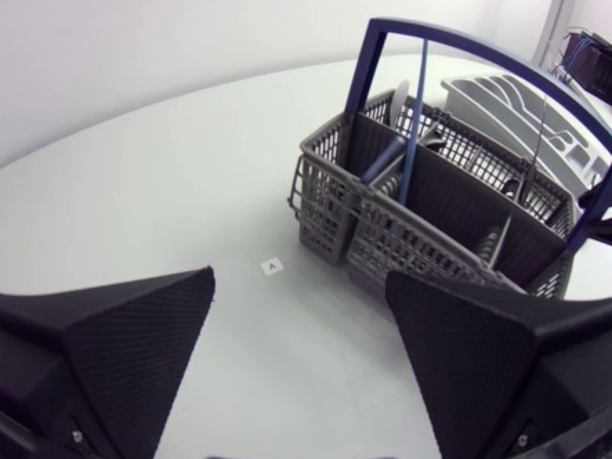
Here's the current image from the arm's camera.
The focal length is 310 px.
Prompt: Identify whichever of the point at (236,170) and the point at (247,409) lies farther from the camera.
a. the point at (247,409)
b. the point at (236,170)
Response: b.

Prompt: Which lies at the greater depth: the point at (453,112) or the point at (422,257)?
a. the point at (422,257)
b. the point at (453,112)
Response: b.

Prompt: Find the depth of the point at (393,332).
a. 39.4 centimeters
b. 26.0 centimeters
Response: b.

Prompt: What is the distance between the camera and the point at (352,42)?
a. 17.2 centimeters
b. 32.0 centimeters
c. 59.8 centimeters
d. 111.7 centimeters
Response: c.

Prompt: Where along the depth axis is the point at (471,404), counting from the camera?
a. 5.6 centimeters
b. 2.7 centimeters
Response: a.

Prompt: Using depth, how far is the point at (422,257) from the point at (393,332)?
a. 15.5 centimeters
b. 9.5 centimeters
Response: b.

